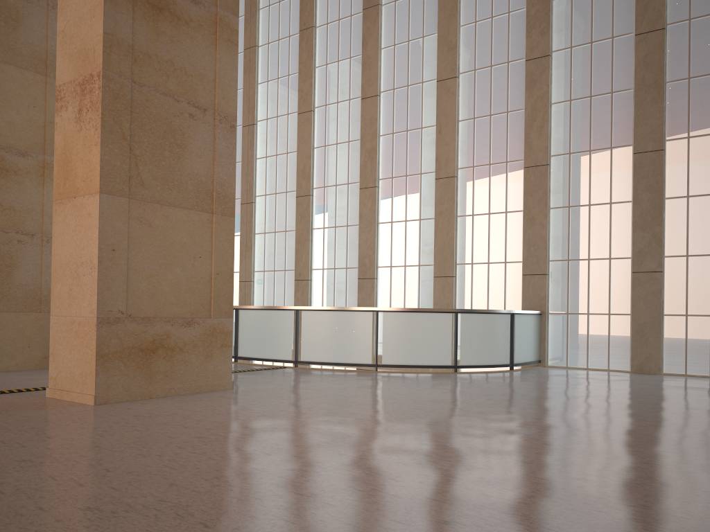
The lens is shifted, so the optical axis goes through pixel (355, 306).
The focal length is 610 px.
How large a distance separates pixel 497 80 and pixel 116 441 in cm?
1799

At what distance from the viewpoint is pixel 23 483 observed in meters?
5.54

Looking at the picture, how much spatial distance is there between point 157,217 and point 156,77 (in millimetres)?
2513

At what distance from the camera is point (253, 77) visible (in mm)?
27366

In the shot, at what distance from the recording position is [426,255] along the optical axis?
22.2 metres

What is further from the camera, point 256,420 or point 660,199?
point 660,199

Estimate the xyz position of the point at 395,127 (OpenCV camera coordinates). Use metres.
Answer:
(1.53, -6.72, 23.09)

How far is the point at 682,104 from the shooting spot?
687 inches

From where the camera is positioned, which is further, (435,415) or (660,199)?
(660,199)

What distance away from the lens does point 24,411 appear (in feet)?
31.0

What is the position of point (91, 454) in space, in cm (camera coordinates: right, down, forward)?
(-289, 162, 672)

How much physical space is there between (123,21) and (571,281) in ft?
47.2

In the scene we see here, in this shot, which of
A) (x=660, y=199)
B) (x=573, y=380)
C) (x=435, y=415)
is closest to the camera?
(x=435, y=415)

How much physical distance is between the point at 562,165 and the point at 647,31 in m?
4.35

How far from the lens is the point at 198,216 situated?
1189 centimetres

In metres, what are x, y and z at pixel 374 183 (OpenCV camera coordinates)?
(0.75, -4.70, 23.41)

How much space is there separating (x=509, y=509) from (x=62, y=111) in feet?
33.2

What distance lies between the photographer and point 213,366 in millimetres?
12187

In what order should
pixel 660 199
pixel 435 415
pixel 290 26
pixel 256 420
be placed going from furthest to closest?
pixel 290 26
pixel 660 199
pixel 435 415
pixel 256 420

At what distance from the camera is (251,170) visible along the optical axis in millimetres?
27331

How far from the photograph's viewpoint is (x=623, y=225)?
18302 mm

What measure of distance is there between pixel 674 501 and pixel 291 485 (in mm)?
3370

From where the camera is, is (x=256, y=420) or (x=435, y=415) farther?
(x=435, y=415)
